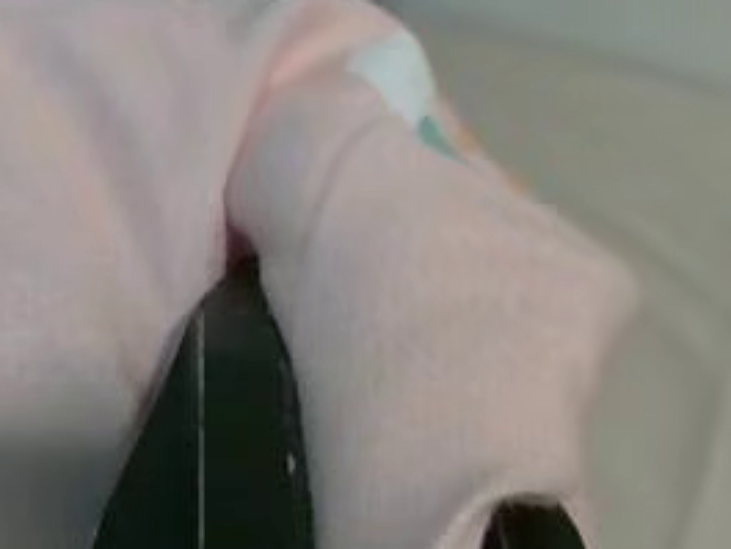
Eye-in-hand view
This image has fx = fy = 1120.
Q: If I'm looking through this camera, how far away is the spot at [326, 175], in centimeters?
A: About 10.0 centimeters
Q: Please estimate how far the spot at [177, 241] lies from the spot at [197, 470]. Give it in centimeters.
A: About 3.2 centimeters
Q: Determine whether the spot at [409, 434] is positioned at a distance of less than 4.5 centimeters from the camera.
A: No
